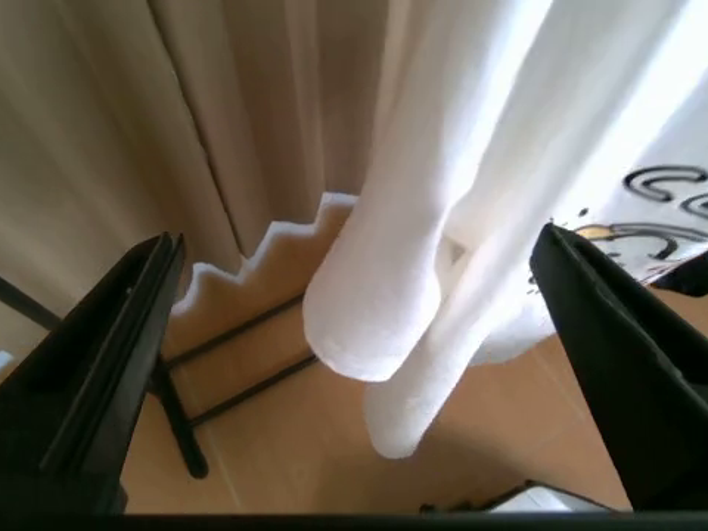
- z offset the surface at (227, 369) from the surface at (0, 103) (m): 0.581
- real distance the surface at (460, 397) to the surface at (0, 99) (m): 1.107
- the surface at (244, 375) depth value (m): 1.229
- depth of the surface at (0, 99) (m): 0.647
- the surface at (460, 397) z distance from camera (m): 1.210
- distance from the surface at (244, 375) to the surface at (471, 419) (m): 0.579
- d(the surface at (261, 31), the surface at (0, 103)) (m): 0.421
